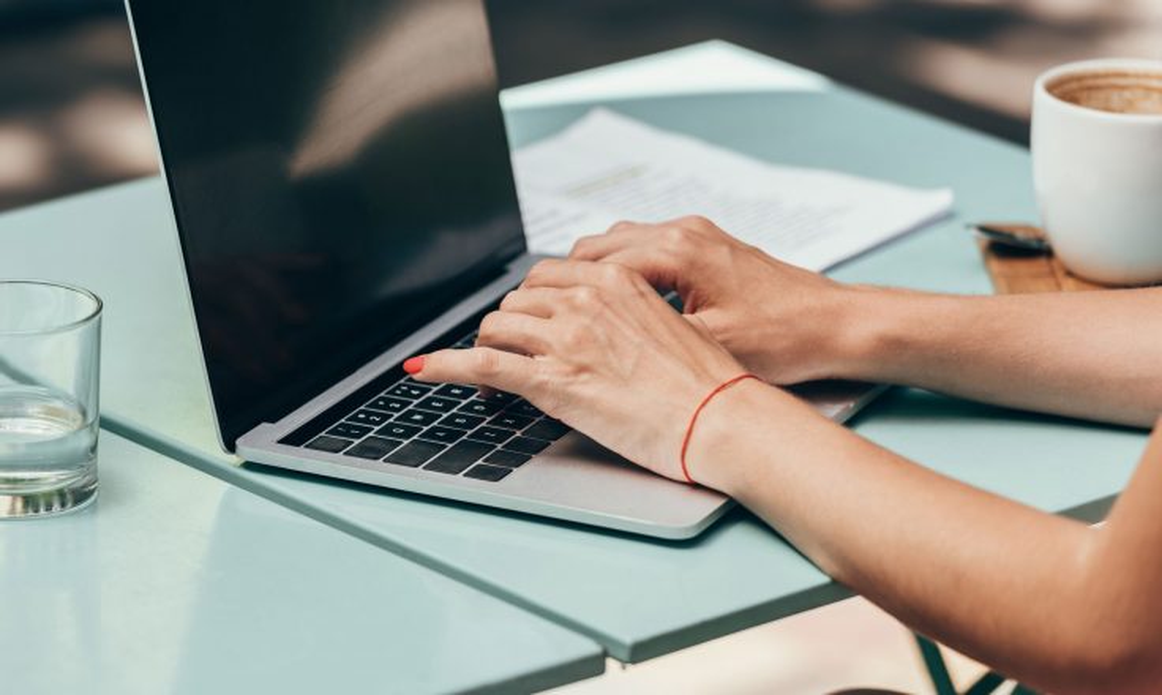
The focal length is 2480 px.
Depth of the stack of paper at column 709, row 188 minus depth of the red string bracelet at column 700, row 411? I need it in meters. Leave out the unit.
0.42

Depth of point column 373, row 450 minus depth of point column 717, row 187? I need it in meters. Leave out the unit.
-0.40

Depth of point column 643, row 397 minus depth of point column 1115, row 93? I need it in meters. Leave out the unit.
-0.27

